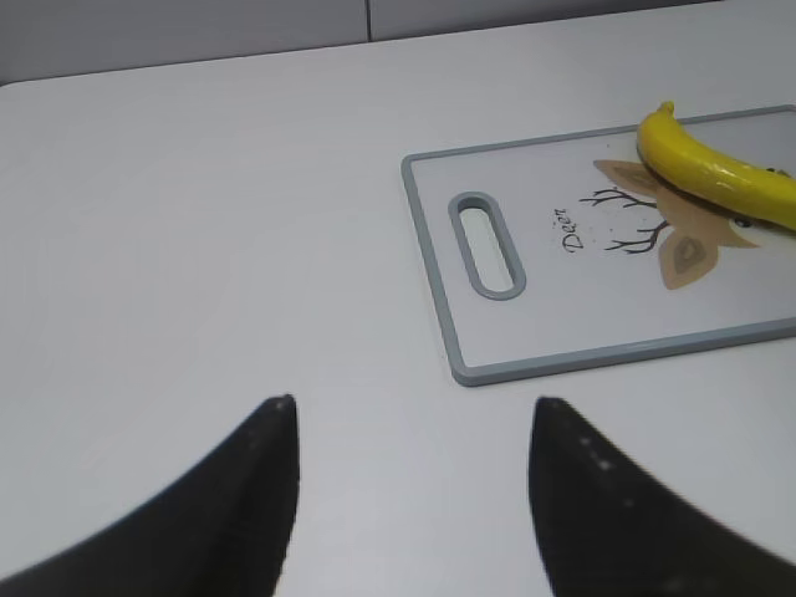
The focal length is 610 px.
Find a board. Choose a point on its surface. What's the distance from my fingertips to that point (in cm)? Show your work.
Where the fingertips would meet: pixel (411, 458), depth ≈ 12.0 cm
Board: pixel (560, 312), depth ≈ 40.1 cm
Forward = object depth - fingertip depth = 40.1 - 12.0 = 28.1 cm
Right of the fingertips ≈ 10.4 cm
Down from the fingertips ≈ -1.2 cm
Straight-line distance = sqrt(forward^2 + right^2 + down^2) = sqrt(28.1^2 + 10.4^2 + (-1.2)^2) = 30.0 cm
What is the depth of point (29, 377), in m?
0.39
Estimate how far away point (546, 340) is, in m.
0.39
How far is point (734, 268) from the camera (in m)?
0.42
